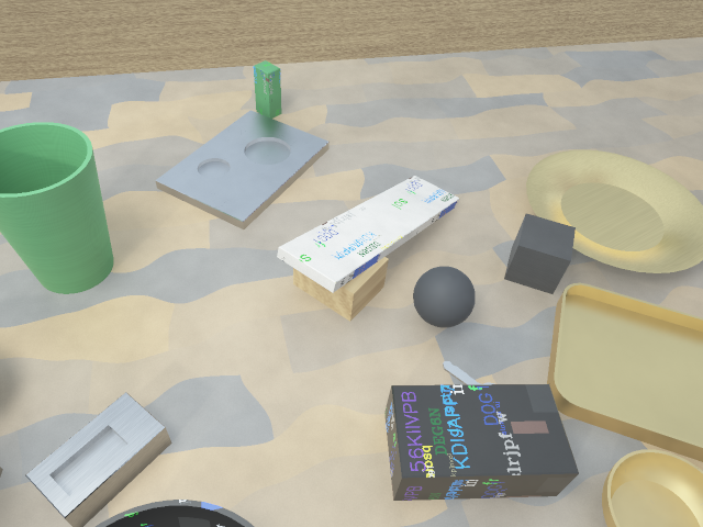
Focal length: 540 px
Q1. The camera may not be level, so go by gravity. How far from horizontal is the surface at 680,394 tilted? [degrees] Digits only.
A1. 0

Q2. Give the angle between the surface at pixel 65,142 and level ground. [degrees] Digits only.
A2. 83

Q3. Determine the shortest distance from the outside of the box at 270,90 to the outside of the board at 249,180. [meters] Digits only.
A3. 0.007

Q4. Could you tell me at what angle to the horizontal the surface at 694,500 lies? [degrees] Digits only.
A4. 53

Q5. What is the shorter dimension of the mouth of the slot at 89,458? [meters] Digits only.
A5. 0.018

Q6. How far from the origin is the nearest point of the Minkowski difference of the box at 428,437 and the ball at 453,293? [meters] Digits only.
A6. 0.057

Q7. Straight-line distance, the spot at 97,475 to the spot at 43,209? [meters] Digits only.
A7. 0.159

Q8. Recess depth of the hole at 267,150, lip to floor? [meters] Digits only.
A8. 0.004

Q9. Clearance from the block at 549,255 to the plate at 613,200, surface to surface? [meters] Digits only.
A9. 0.004

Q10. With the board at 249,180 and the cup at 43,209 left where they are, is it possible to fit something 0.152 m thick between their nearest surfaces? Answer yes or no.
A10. no

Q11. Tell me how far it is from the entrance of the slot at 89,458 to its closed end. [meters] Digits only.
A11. 0.005

